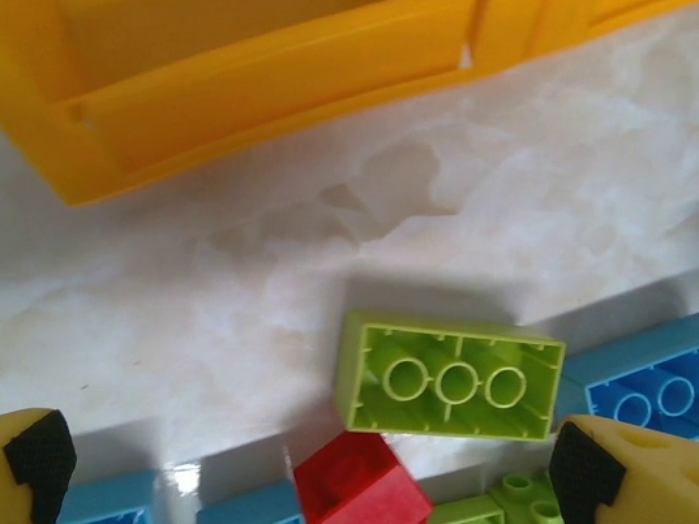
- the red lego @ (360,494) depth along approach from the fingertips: 2.7cm
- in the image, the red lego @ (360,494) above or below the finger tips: Below
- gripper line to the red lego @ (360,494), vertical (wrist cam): 4.9cm down
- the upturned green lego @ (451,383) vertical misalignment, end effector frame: 3.3cm down
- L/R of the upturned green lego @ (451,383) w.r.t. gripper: Right
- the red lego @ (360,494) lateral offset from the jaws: 1.4cm right
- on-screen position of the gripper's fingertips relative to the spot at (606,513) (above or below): Above
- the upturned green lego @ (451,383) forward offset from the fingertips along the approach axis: 5.4cm
